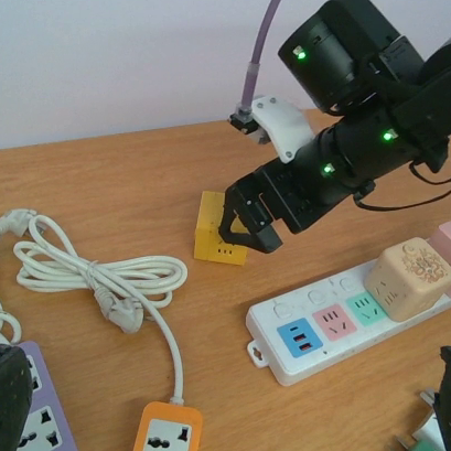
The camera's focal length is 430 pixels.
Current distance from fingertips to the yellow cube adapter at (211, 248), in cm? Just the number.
38

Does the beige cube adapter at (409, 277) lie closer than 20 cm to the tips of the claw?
No.

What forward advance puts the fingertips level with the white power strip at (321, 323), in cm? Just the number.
27

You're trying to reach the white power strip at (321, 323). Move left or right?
right

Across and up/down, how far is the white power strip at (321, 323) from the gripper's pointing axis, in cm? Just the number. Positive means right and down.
9, 20

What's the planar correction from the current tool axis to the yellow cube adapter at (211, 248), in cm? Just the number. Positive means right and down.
-2, 17

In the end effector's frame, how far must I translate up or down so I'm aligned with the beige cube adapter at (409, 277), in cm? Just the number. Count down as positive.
15

